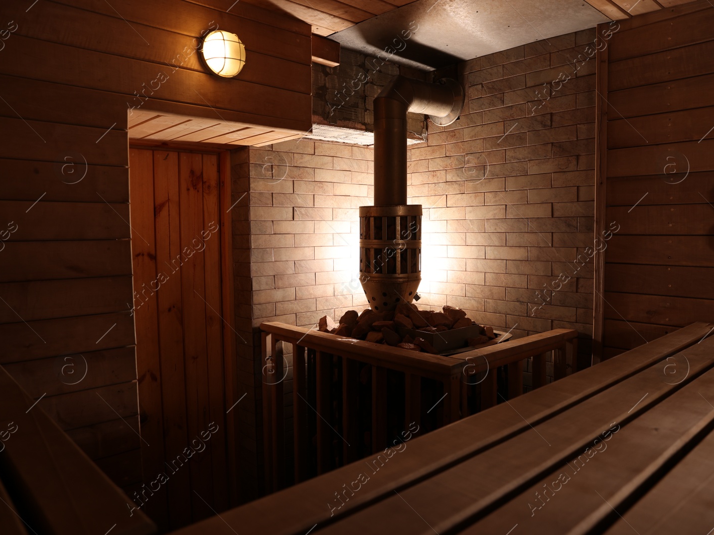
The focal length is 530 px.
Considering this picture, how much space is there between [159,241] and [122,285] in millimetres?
997

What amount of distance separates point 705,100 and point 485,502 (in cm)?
252

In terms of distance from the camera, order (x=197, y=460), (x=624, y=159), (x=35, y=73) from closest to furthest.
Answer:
(x=35, y=73) < (x=624, y=159) < (x=197, y=460)

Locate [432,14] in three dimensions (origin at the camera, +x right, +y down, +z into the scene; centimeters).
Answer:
(42, -138, 291)

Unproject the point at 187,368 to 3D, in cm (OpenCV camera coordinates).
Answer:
(-105, 63, 335)

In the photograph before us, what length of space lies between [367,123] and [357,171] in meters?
0.37

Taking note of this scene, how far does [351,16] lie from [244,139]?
0.87m

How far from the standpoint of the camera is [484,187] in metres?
3.62

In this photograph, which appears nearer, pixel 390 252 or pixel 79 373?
pixel 79 373

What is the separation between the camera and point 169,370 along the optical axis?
3.27 meters

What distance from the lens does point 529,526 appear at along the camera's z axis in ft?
2.70

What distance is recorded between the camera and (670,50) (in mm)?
2655

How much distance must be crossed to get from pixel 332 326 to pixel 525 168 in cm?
158

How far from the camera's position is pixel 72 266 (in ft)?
6.91

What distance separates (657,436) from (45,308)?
6.76ft

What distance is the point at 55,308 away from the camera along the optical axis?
2077 mm

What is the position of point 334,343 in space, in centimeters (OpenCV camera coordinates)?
(-13, 43, 301)

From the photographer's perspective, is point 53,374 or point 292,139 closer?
point 53,374

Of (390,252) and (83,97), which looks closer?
(83,97)

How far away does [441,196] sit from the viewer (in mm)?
3897

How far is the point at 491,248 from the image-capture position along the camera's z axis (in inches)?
141

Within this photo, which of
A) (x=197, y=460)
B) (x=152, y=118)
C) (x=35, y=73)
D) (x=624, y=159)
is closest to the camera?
(x=35, y=73)

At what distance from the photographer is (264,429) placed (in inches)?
133
